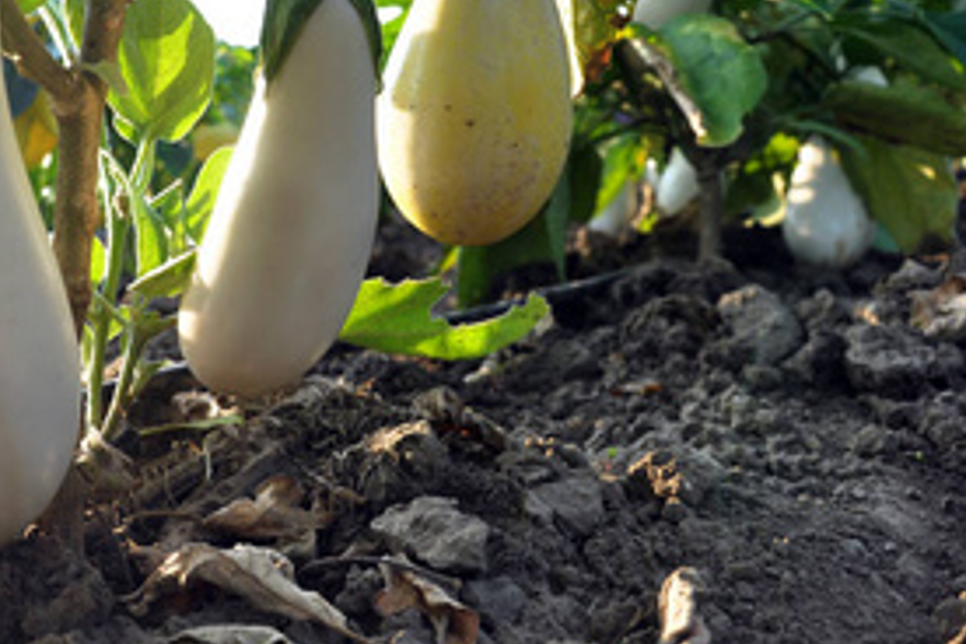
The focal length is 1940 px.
Operator: What's the range from the camera to the small stone at column 435, row 533?
Robot: Approx. 0.632 metres.
Operator: Tell me how far into the scene point column 519, row 509 sits, measured from the camera.
Robot: Approx. 0.664 metres.
Operator: Is point column 554, row 512 located more distant from the camera compared to point column 309, row 166?
Robot: Yes.
Operator: Range to point column 568, row 600?
Robot: Approx. 0.626 metres.
Operator: Distance between the small stone at column 435, row 533 and point column 309, row 166 please
Robot: Approx. 0.140 metres.
